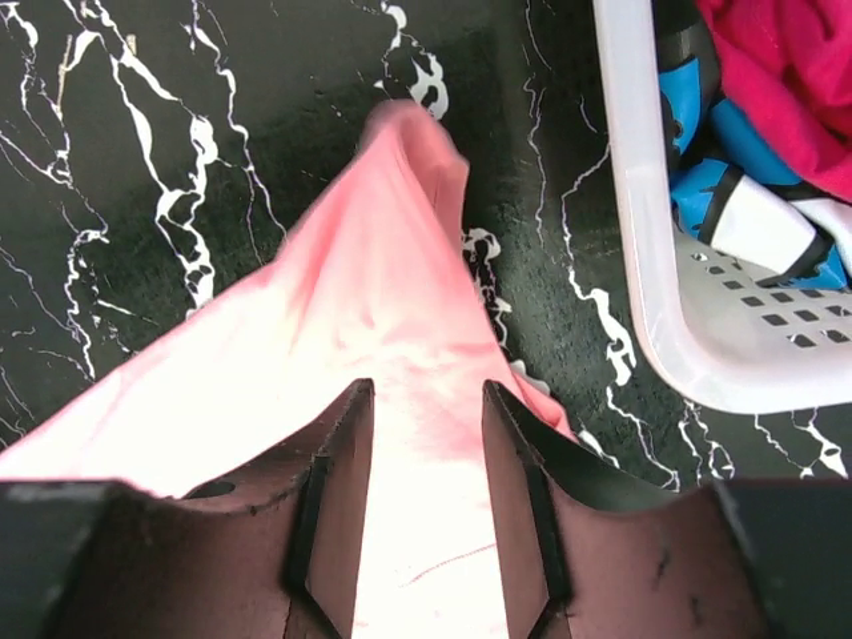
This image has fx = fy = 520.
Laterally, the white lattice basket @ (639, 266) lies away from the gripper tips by six centimetres right.
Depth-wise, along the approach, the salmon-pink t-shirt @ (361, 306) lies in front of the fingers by eight centimetres.
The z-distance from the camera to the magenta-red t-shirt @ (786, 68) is fourteen centimetres.
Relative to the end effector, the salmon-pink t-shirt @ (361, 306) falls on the left.
